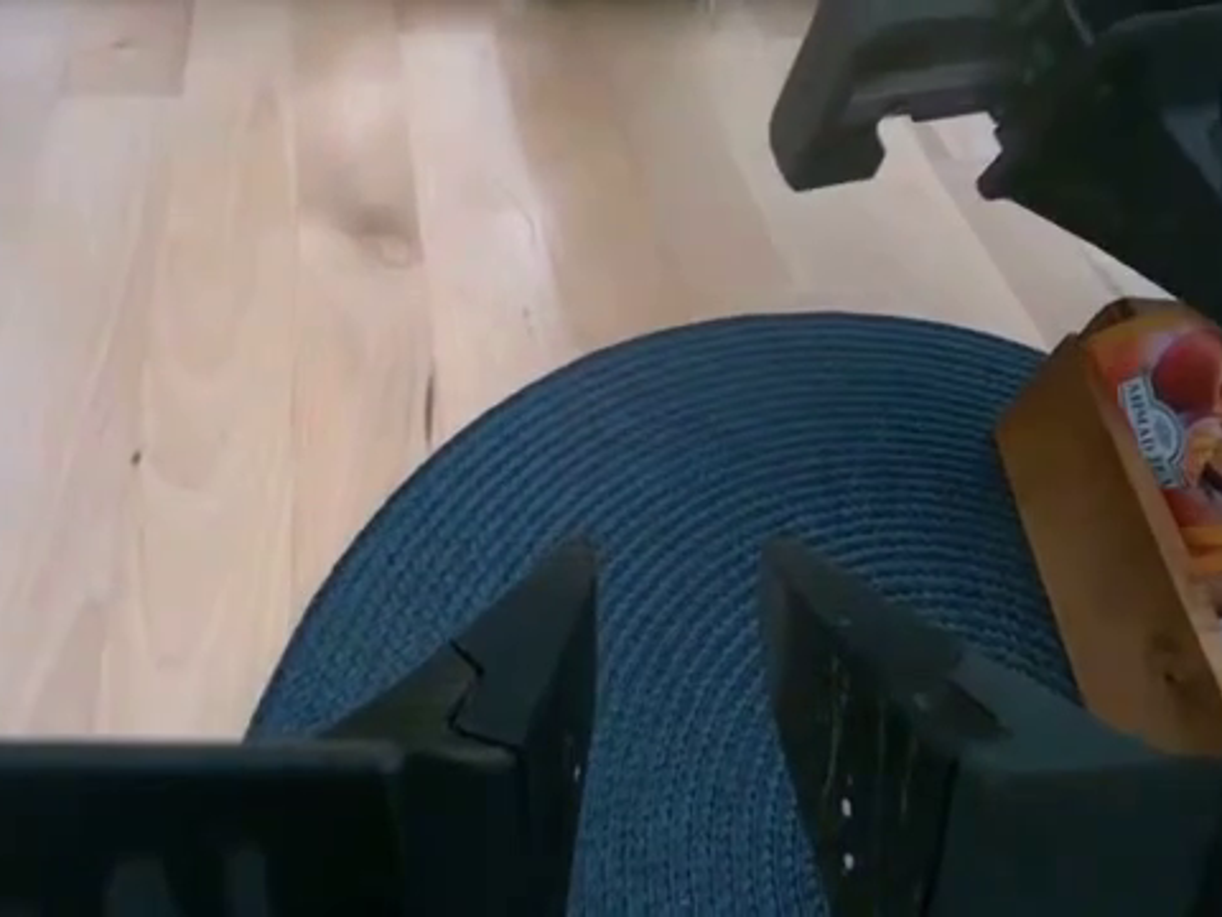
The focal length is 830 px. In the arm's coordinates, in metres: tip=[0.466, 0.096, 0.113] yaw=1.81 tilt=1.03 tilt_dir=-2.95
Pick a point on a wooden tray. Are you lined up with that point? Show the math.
Wooden tray: at (1159, 673)
Going straight down, the gripper lands at: (613, 830)
Gap right in the picture ~ 0.134 m
Gap up in the picture ~ 0.032 m
Picture right, in the arm's axes = (cos(yaw), sin(yaw)) = (cos(1.81), sin(1.81)) = (-0.237, 0.972)
Picture up, in the arm's axes = (-sin(yaw), cos(yaw)) = (-0.972, -0.237)
Move = gap right * picture right + gap up * picture up = 0.134 * (-0.237, 0.972) + 0.032 * (-0.972, -0.237) = (-0.063, 0.123) m
Target = tip + move = (0.466, 0.096) + (-0.063, 0.123) = (0.403, 0.219) m
Distance to move = sqrt((-0.063)**2 + 0.123**2) = 0.138 m
Lined up (within 0.02 m)? 0.138 >= 0.02, so no
